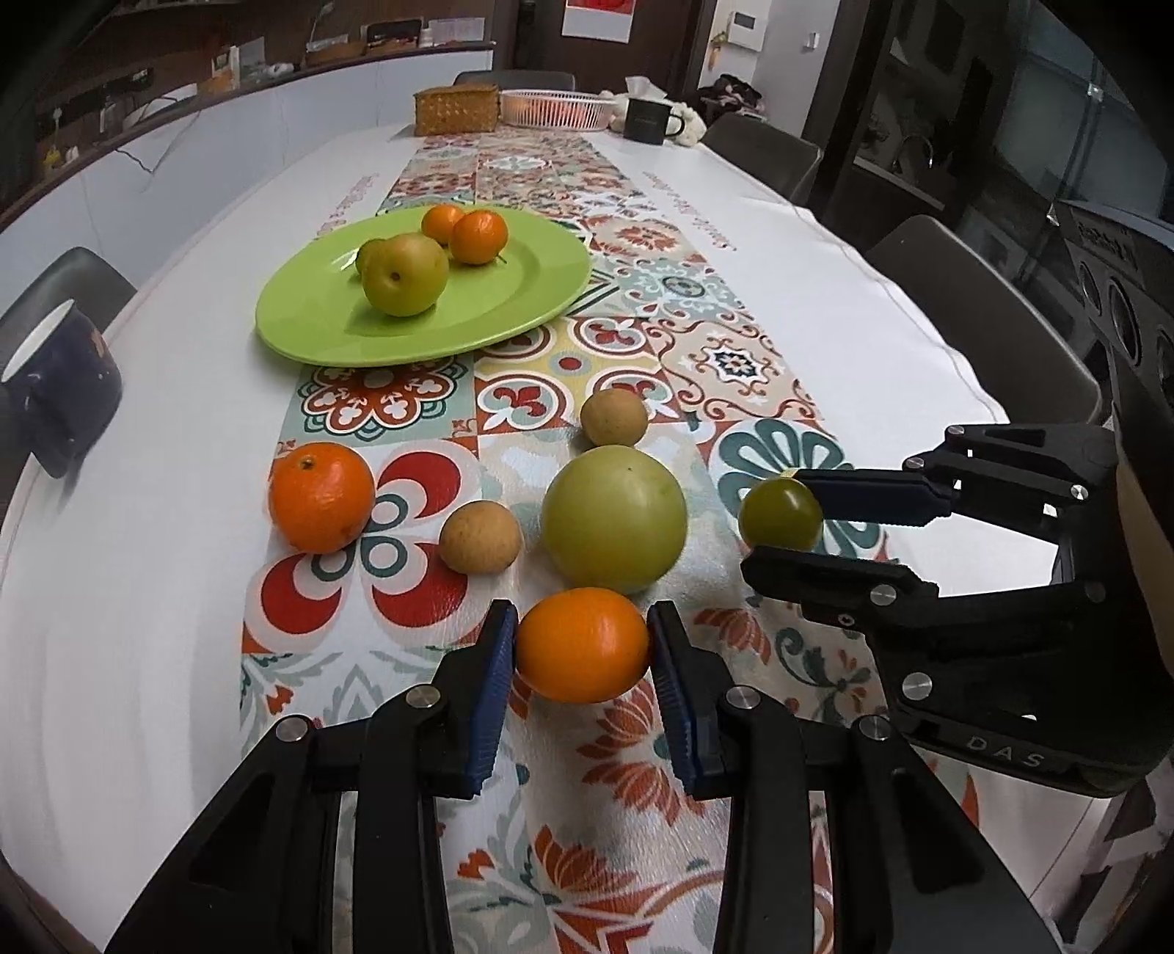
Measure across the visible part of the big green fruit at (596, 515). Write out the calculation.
True size ≈ 4.7 cm
Edge pixels: (542, 508), (686, 528)
Size in pixels = √((686 − 542)² + (528 − 508)²) = 145 px
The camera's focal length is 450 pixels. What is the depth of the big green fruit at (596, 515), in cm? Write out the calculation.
Distance from the camera = focal length × true size ÷ size in pixels = 450 × 4.7 ÷ 145 = 14.6 cm
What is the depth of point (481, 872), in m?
0.100
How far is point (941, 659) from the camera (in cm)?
7.4
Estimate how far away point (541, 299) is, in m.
0.231
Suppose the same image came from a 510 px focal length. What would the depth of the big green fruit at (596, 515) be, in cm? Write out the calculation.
Distance from the camera = focal length × true size ÷ size in pixels = 510 × 4.7 ÷ 145 = 16.5 cm
